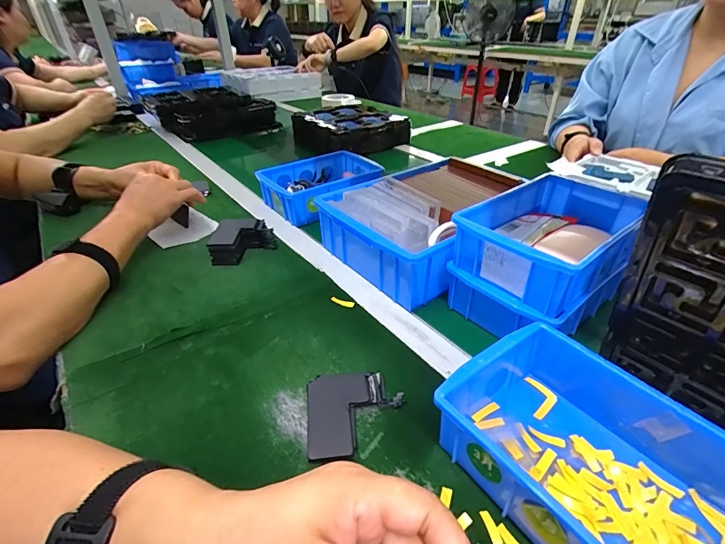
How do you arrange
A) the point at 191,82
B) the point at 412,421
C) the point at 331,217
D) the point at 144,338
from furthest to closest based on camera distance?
the point at 191,82 → the point at 331,217 → the point at 144,338 → the point at 412,421

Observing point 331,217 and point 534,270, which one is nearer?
point 534,270

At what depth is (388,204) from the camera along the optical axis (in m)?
0.517

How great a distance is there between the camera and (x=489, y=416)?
0.319 metres

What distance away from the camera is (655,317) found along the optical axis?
27.2cm

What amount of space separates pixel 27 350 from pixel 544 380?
19.42 inches

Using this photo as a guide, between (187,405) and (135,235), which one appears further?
(135,235)

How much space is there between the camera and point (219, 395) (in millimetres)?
353

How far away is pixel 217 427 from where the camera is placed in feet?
1.054

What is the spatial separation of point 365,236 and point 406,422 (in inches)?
8.13

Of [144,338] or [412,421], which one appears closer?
[412,421]

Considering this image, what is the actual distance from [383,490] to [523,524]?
150mm

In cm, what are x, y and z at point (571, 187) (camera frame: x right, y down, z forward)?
(26.2, -10.6, 47.0)

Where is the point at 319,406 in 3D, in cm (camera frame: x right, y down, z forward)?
(-3.8, 12.0, 33.4)

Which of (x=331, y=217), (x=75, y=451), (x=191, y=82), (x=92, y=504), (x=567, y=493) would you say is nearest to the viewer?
(x=92, y=504)

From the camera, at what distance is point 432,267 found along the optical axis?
1.383 ft

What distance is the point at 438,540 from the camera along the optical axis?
16.3 cm

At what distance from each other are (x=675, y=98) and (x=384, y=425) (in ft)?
3.125

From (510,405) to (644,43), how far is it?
3.157 ft

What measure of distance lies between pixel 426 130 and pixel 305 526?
114.3 centimetres

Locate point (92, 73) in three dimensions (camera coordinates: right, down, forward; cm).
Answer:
(-156.1, -114.7, 216.4)

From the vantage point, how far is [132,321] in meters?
0.438

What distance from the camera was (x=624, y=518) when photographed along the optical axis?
25.2 cm
